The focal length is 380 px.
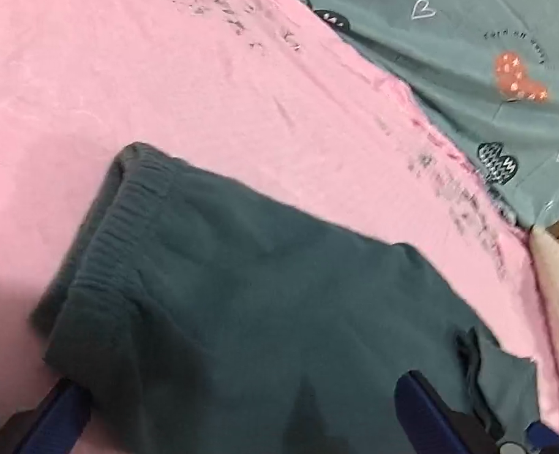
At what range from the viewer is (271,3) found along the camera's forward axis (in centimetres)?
51.7

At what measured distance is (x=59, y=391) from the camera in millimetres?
85

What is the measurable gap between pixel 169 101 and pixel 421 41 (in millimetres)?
601

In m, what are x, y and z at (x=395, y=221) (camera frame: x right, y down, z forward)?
(0.114, -0.007, 0.361)

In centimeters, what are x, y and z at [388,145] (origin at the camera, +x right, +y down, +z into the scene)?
(14.8, -11.2, 49.0)

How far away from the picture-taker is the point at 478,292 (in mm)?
436

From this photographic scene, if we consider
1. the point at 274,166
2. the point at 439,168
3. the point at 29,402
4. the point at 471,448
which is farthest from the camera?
the point at 439,168

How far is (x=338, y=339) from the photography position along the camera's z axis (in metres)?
0.187

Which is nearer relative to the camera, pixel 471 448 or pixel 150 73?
pixel 471 448

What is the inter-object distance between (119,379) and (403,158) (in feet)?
1.562

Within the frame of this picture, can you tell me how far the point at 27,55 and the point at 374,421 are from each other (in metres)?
0.289

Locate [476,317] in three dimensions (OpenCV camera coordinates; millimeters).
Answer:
(196, 83, 329)

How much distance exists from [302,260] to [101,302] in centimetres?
11.3

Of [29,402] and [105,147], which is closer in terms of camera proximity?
[29,402]

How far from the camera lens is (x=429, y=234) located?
16.21 inches

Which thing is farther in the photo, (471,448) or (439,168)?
(439,168)

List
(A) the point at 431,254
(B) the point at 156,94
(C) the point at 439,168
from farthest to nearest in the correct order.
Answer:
(C) the point at 439,168, (A) the point at 431,254, (B) the point at 156,94

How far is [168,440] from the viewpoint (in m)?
0.106

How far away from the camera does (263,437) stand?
0.423 ft

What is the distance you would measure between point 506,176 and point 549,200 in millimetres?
201

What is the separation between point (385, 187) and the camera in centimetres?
39.4

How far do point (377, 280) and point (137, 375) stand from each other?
172 millimetres

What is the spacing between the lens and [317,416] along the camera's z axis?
0.497 ft
